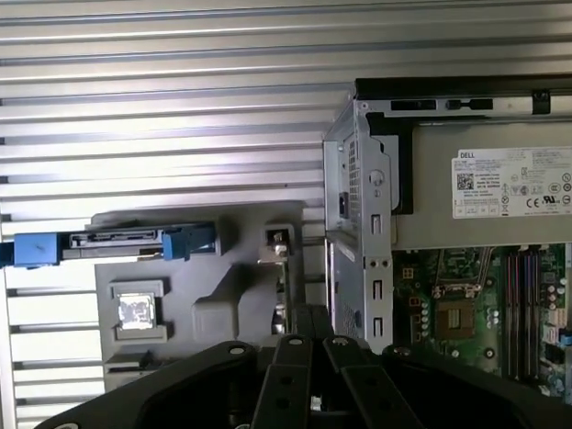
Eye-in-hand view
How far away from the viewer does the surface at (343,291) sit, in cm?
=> 28 cm.
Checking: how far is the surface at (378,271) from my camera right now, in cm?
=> 21 cm.
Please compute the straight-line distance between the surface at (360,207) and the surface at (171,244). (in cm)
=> 11 cm.
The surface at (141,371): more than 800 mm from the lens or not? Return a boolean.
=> False
